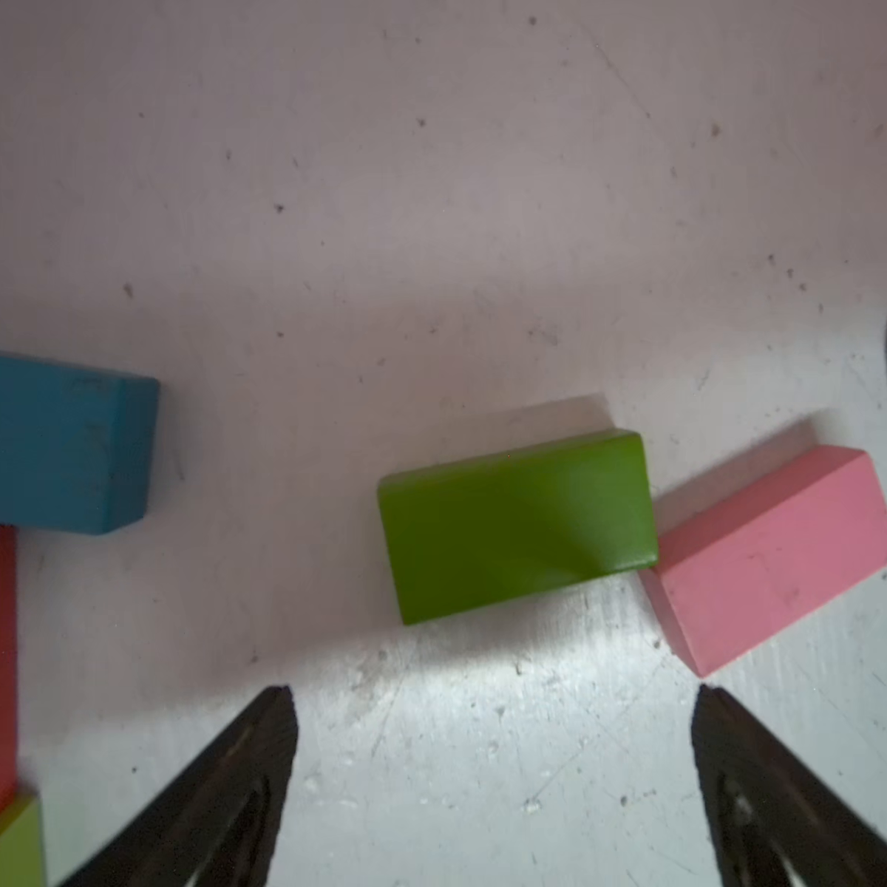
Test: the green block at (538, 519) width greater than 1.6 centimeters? yes
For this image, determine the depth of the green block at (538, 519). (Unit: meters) ~0.107 meters
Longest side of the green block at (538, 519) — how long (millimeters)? ~58 millimeters
